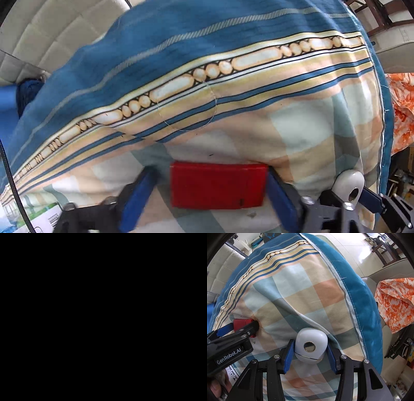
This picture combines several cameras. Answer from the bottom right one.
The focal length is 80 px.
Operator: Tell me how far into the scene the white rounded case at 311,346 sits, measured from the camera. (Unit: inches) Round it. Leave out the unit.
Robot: 4
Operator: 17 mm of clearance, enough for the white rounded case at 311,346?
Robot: no
